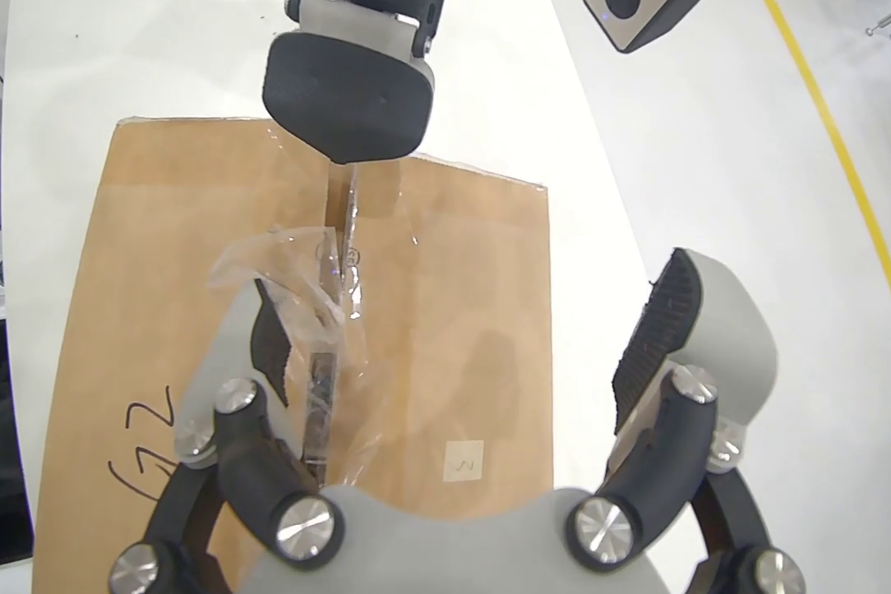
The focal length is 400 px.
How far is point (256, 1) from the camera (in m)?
0.401
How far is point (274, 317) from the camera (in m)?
0.104
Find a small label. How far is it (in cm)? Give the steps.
Pixel: (463, 463)
Edges: (463, 440), (463, 481)
Apparent size = 481 - 440 = 41 px
Real size ≈ 1.9 cm
Depth = focal length × real size / apparent size = 400 × 1.9 / 41 = 18.5 cm
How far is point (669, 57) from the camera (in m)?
1.415
